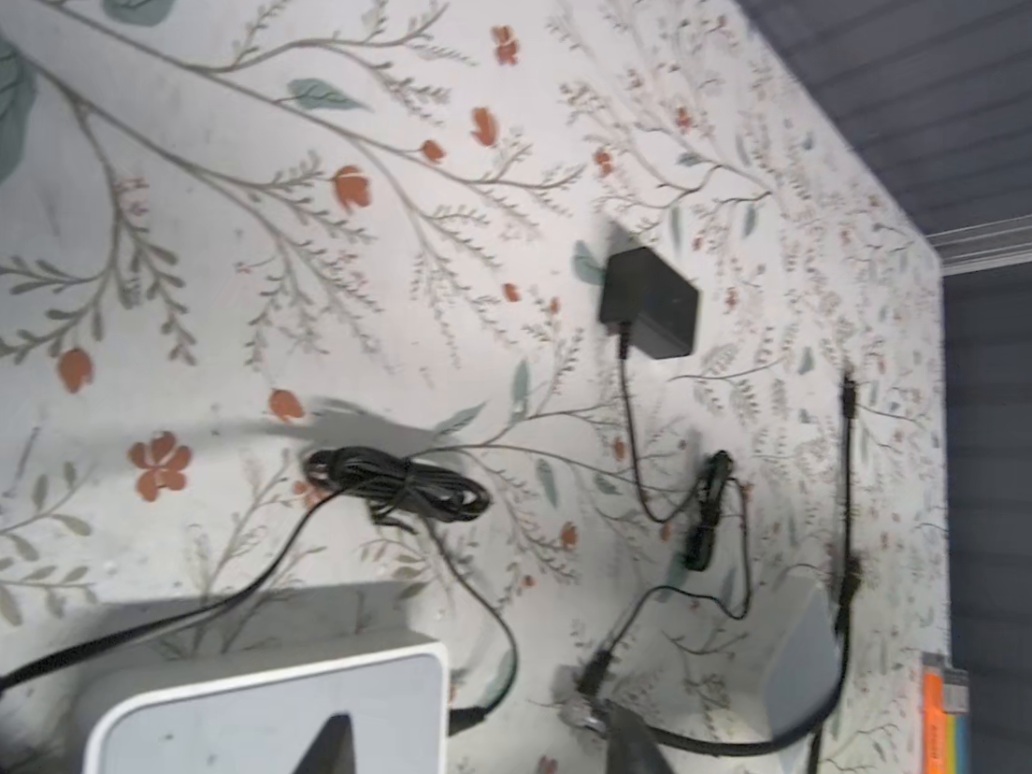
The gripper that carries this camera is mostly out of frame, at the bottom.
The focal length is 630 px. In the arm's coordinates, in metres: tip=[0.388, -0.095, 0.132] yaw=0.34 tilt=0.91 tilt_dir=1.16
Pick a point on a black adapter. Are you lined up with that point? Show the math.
Black adapter: pixel (650, 299)
Going straight down, the gripper lands at: (205, 633)
Offset right in the image ≈ 0.182 m
Offset up in the image ≈ 0.119 m
Image right, in the arm's axes = (cos(yaw), sin(yaw)) = (cos(0.34), sin(0.34)) = (0.943, 0.333)
Image up, in the arm's axes = (-sin(yaw), cos(yaw)) = (-0.333, 0.943)
Move = offset right × image right + offset up × image up = 0.182 × (0.943, 0.333) + 0.119 × (-0.333, 0.943) = (0.132, 0.173) m
New position = tip + move = (0.388, -0.095) + (0.132, 0.173) = (0.520, 0.078) m
Distance to move = √(0.132² + 0.173²) = 0.218 m
Lined up (within 0.02 m)? 0.218 ≥ 0.02, so no
